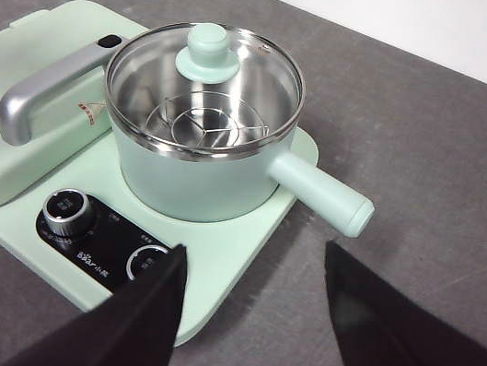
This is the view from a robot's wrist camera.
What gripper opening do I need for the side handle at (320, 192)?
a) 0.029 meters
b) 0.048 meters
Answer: a
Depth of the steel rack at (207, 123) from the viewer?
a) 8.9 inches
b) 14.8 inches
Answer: b
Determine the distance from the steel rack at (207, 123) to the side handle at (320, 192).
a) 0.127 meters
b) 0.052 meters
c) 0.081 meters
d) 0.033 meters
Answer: a
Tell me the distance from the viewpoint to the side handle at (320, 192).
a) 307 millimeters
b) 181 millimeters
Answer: a
